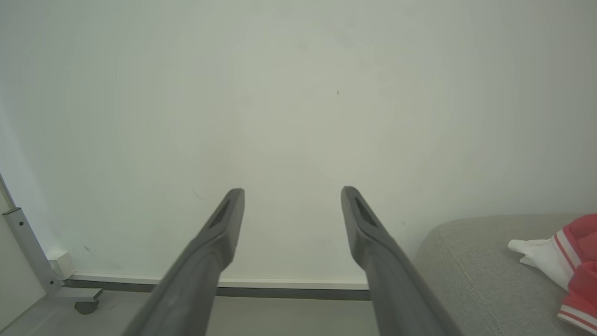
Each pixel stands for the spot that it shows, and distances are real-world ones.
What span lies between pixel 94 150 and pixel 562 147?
43.88 inches

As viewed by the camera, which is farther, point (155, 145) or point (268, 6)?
point (155, 145)

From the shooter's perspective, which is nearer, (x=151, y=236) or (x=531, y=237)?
(x=531, y=237)

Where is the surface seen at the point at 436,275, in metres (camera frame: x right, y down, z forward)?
(0.232, 0.181, 0.390)

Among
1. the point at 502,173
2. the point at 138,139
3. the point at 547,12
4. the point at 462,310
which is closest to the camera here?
the point at 462,310

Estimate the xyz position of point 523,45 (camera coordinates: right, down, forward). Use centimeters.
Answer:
(42.3, -23.0, 45.3)

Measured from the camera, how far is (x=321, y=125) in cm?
55.4

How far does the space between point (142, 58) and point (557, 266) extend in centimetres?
82.2

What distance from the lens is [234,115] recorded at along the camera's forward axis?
1.890 feet

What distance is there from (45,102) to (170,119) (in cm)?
36.0

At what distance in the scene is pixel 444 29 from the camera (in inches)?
18.53

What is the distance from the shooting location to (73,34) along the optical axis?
573mm

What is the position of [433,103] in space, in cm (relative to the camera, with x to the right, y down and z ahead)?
(27.7, -13.1, 50.7)

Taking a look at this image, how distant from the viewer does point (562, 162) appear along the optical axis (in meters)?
0.50

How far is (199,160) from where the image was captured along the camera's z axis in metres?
0.62

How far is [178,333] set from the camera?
2.12 inches

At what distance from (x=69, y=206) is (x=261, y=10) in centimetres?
78.3

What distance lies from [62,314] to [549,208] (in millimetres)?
1391

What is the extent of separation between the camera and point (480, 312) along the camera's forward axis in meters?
0.29

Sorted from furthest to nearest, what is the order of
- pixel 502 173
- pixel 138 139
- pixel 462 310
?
1. pixel 138 139
2. pixel 502 173
3. pixel 462 310

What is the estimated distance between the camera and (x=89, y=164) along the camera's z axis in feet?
2.20

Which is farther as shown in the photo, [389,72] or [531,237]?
[389,72]

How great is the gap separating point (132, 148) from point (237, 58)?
0.37 m
